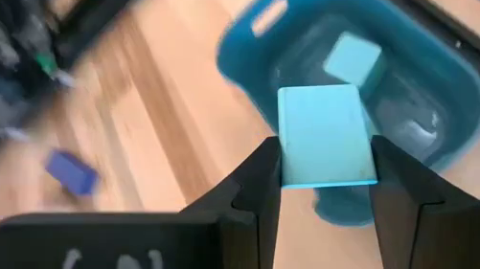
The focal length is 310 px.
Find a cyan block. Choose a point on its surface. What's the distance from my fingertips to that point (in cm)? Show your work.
Where the fingertips would meet: pixel (313, 150), depth ≈ 10.9 cm
Cyan block: pixel (324, 134), depth ≈ 9.7 cm
Forward = object depth − fingertip depth = 9.7 − 10.9 = -1.2 cm
Right of the fingertips ≈ 0.2 cm
Down from the fingertips ≈ -0.7 cm
Distance = √(forward² + right² + down²) = √((-1.2)² + 0.2² + (-0.7)²) = 1.4 cm
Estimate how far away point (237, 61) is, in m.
0.242
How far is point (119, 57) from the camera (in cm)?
40.9
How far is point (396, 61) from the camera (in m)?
0.233
